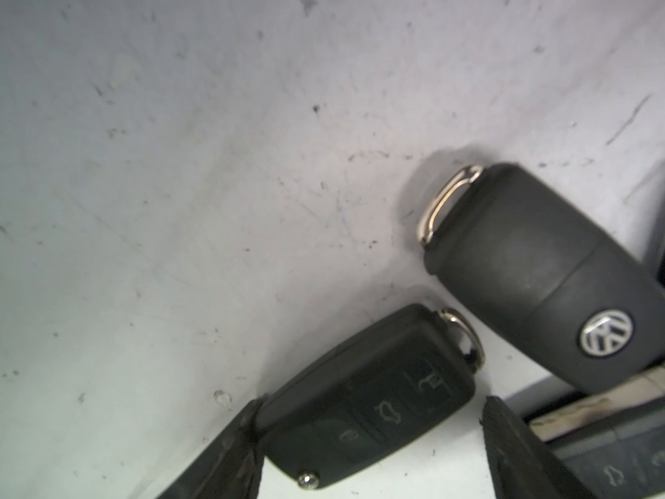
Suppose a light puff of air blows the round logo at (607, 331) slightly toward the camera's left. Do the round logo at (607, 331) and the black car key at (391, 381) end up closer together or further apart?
Closer together
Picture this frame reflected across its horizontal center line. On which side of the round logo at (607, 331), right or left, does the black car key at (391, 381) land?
Left
